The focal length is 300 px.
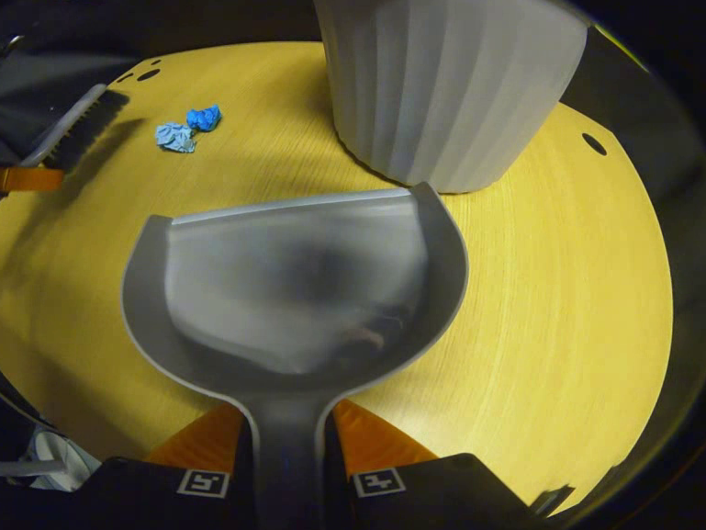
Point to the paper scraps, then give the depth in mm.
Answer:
(184, 130), 245 mm

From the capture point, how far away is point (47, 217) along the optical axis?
21.4cm

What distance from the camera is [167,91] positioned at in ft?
0.985

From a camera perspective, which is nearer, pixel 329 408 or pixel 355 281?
pixel 329 408

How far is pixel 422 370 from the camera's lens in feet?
0.598

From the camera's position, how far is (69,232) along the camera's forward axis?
0.683 ft

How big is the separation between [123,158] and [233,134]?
0.146 m

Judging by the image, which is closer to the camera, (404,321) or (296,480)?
(296,480)

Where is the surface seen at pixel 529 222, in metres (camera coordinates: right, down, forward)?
(0.163, -0.042, 0.230)

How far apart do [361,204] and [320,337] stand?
4.03 inches

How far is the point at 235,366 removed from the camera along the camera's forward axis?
0.490 feet

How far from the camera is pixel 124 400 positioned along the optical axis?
0.509 ft

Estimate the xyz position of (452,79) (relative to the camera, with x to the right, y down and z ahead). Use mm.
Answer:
(63, -114, 126)

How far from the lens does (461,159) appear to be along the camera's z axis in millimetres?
187

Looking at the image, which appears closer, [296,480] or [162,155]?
[296,480]

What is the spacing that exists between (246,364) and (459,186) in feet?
0.699

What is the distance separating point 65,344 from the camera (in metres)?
0.164

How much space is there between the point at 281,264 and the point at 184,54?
0.544 m

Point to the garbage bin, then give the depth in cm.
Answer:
(439, 69), 12.2 cm
